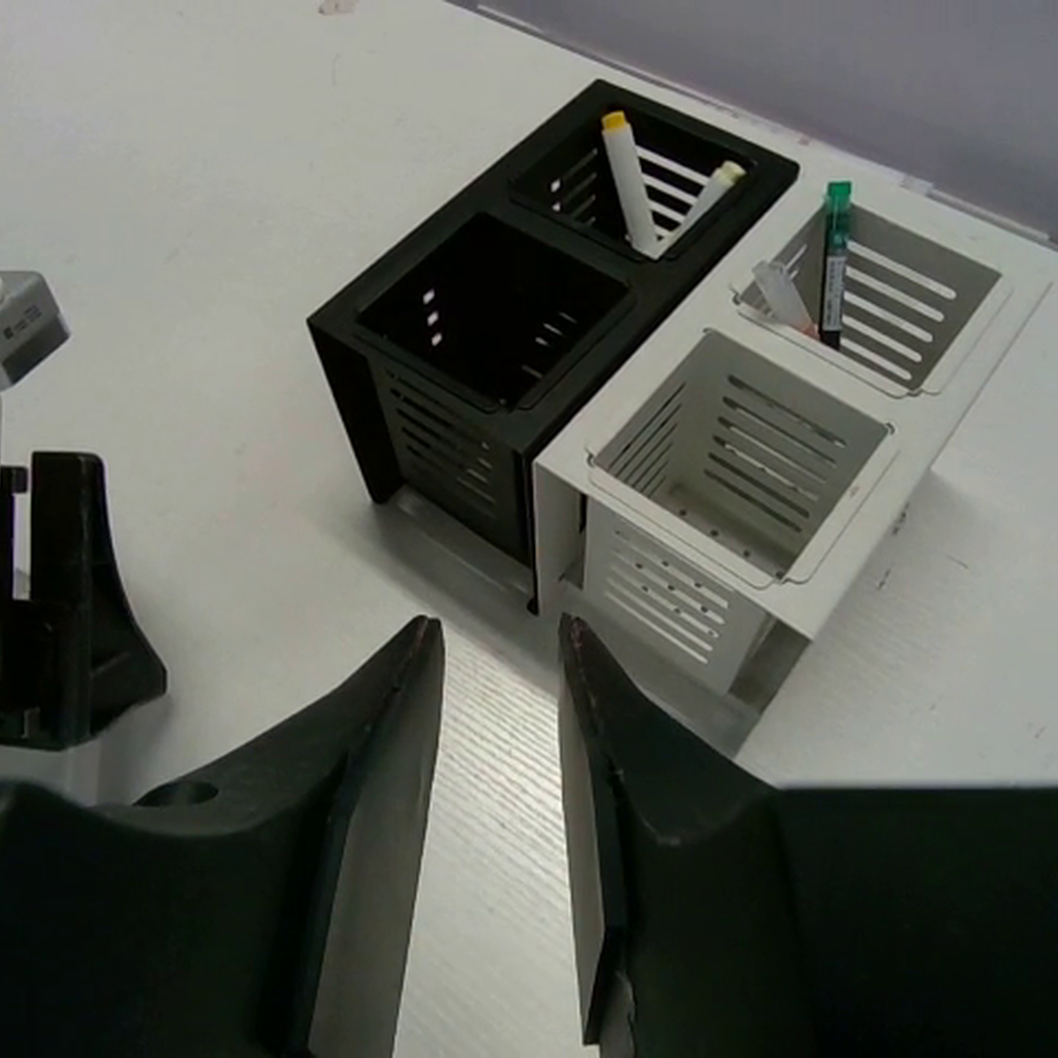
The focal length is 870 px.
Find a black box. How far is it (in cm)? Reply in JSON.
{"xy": [488, 325], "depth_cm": 40.1}
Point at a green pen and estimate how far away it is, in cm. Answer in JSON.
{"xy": [836, 199], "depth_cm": 34.3}
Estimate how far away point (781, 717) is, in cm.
37.6
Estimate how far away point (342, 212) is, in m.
0.55
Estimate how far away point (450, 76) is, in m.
0.62
